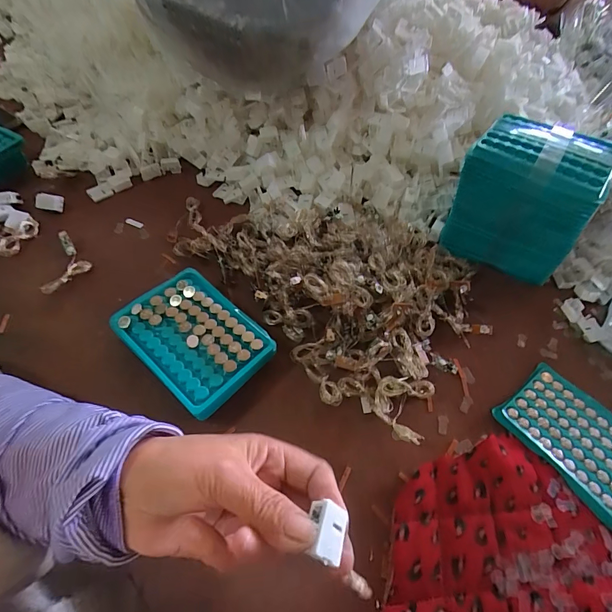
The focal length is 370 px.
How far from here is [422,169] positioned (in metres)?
0.517

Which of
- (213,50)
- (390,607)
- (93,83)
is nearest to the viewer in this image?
(390,607)

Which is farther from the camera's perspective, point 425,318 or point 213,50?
point 213,50

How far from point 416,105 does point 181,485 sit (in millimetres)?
540

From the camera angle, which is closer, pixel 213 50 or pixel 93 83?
pixel 213 50

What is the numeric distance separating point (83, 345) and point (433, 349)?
0.358 m

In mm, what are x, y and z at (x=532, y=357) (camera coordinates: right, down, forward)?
(246, 55, 398)

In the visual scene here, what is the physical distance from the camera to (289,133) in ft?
1.762

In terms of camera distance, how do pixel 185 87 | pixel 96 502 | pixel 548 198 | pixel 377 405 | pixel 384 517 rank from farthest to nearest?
pixel 185 87, pixel 548 198, pixel 377 405, pixel 384 517, pixel 96 502

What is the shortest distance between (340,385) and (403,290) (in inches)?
4.48

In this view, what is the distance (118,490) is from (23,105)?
0.672 m

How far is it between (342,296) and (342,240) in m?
0.099

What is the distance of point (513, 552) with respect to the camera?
0.931 ft

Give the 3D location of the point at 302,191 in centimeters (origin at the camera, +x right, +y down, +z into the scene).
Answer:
(-0.4, -15.4, 49.4)

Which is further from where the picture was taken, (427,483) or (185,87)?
(185,87)

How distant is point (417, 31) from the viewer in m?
0.526

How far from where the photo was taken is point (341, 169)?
19.89 inches

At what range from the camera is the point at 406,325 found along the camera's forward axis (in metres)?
0.393

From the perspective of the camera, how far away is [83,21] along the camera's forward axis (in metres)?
0.635

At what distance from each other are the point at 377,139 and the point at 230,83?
0.213 meters

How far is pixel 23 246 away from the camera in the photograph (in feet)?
1.454

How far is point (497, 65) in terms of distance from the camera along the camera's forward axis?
0.560m

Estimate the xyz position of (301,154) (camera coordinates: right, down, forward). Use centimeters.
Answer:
(-0.6, -21.2, 51.2)
